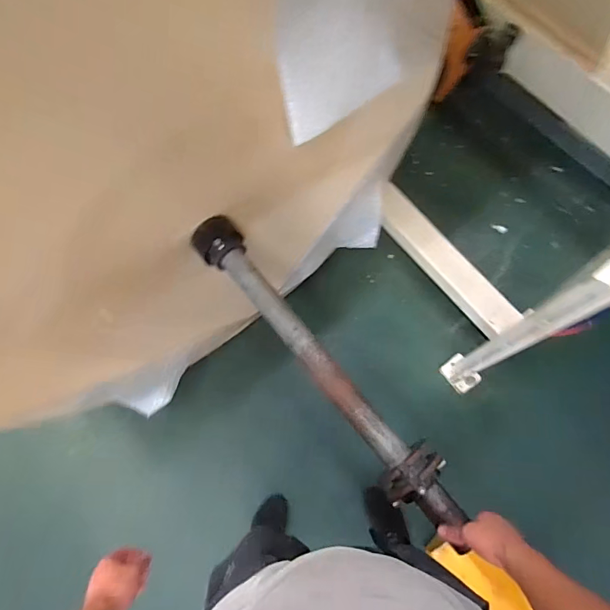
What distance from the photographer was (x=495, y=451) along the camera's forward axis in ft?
5.436

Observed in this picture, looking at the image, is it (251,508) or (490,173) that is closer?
(251,508)

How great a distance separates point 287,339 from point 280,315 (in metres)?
0.051

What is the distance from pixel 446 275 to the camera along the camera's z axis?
1.569 meters

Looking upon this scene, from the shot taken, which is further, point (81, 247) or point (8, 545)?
point (8, 545)

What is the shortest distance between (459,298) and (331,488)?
0.811 m

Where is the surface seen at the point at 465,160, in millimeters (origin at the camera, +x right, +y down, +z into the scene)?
(765, -692, 1978)

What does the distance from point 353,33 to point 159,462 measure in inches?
58.07

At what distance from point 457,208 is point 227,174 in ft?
4.463

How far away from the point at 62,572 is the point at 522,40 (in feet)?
9.179

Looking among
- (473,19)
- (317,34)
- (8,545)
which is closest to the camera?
(317,34)

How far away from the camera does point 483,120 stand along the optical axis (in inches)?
80.32

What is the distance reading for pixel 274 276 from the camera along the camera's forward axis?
1312 millimetres

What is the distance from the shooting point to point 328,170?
1117mm

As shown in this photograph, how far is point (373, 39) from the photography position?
0.751 metres

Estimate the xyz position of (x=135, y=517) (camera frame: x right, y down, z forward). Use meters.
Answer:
(-0.622, 0.779, 1.520)

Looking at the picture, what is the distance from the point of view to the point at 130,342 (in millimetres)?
1072

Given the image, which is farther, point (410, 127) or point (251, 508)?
point (251, 508)

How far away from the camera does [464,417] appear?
1.642 meters

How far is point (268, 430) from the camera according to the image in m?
1.495

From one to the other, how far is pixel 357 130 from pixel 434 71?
0.241 meters

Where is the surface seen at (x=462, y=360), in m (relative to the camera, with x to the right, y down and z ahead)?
(0.585, 0.207, 1.542)

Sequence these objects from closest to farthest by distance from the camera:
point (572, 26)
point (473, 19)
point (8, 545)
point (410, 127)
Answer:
point (410, 127) → point (8, 545) → point (572, 26) → point (473, 19)
